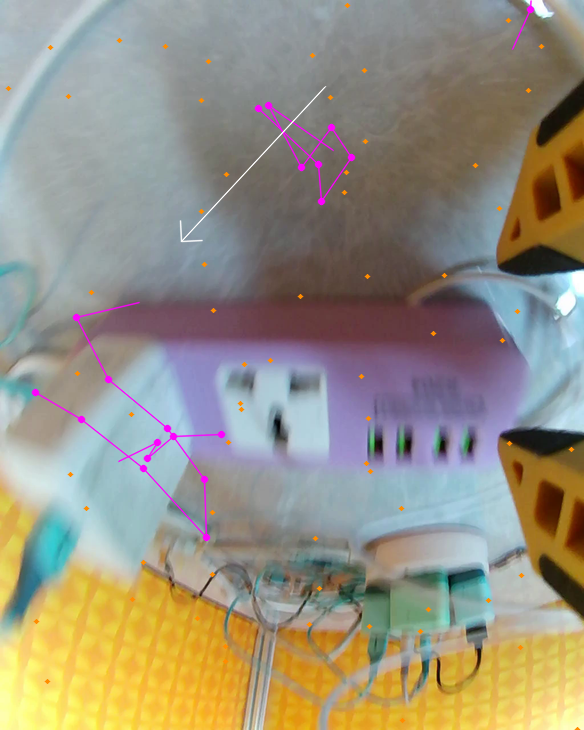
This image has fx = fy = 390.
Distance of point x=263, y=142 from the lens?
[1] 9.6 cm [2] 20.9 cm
[1]
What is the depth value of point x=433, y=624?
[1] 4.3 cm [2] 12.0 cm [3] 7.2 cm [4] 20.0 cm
[4]
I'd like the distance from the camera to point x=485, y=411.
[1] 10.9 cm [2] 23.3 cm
[1]
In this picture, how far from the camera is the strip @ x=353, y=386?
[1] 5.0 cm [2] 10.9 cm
[2]
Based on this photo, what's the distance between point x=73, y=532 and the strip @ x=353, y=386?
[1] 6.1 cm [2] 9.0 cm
[2]
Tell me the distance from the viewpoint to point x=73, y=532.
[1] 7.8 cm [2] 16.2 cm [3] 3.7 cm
[1]
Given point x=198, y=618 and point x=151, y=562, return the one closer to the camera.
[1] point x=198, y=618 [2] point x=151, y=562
[2]
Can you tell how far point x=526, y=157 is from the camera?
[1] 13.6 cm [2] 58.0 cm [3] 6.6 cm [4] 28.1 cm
[3]
